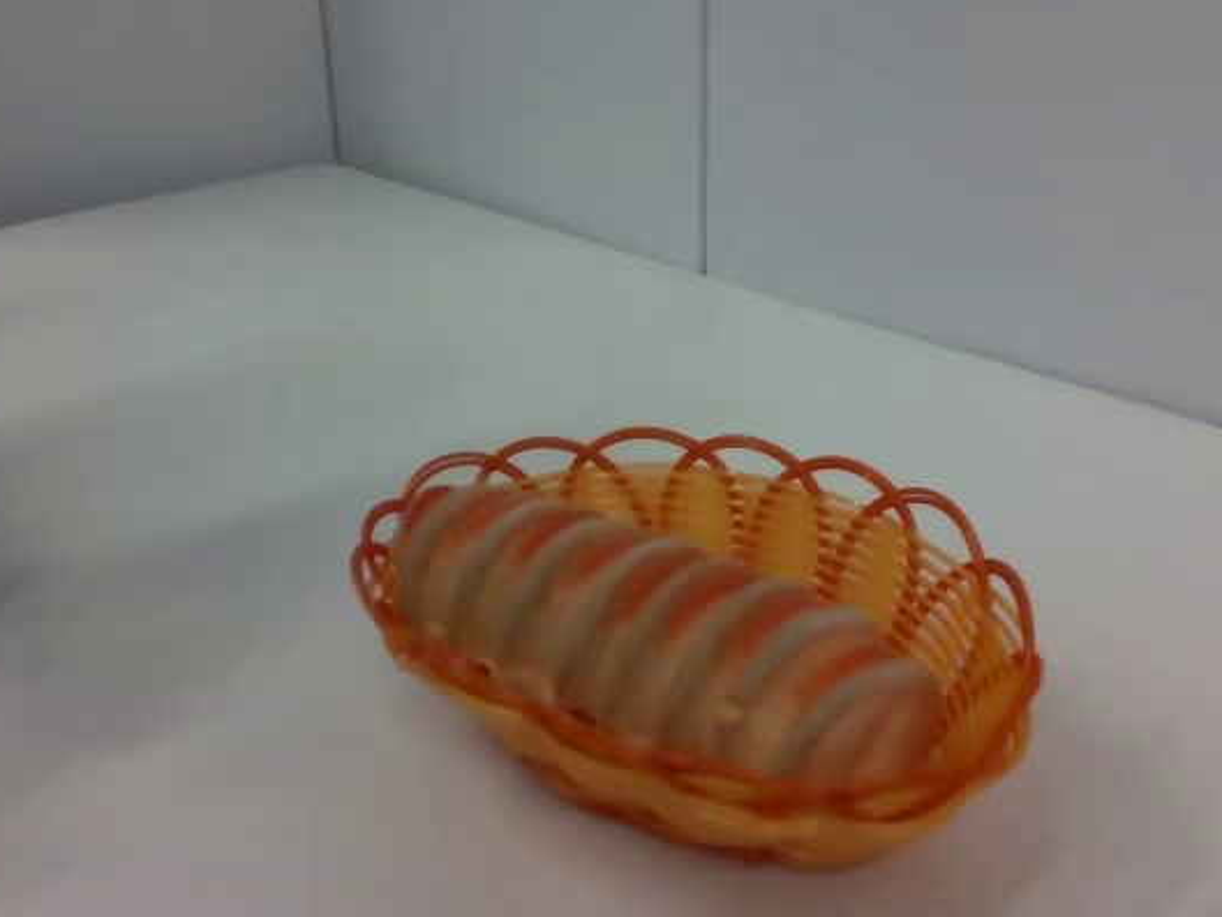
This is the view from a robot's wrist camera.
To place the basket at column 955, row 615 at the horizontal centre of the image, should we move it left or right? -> Left
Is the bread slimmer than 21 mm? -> No
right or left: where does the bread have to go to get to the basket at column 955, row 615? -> Right
